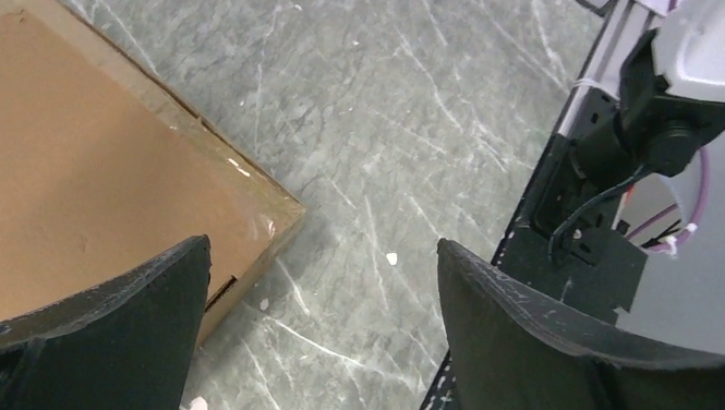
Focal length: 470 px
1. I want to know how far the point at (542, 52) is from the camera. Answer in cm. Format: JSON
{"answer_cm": 52.5}
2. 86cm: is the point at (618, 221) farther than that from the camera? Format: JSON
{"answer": false}
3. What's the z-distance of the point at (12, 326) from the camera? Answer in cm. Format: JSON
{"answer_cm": 7.7}
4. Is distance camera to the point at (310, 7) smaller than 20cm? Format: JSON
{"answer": false}
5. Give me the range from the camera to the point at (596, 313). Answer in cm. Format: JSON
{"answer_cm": 40.7}
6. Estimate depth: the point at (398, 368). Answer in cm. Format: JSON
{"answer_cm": 34.8}
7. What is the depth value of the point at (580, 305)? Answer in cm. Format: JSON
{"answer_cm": 40.5}
